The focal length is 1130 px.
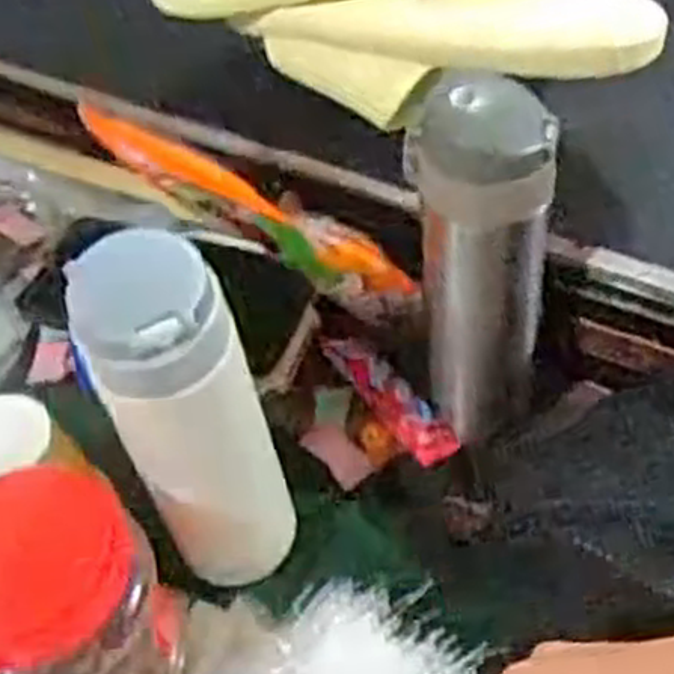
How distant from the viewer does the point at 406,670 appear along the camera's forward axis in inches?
21.93

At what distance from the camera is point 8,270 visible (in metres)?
0.80

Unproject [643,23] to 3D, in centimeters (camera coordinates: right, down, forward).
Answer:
(16.7, -17.1, 59.0)

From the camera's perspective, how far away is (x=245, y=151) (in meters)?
0.71

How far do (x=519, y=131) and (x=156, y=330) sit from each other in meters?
0.20

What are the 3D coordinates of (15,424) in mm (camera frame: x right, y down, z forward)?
(-157, 41, 595)

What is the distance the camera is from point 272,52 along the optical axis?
0.68 metres

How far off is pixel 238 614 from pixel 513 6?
1.210 feet

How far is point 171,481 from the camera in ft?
1.81

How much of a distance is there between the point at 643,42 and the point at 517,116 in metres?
0.10

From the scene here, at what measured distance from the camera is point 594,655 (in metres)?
0.44

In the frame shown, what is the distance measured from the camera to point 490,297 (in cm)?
62.5

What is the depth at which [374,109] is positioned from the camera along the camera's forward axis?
0.68 meters

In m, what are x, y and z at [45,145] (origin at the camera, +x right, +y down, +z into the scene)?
(-0.203, -0.138, 0.824)

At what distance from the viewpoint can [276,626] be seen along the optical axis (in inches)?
24.13
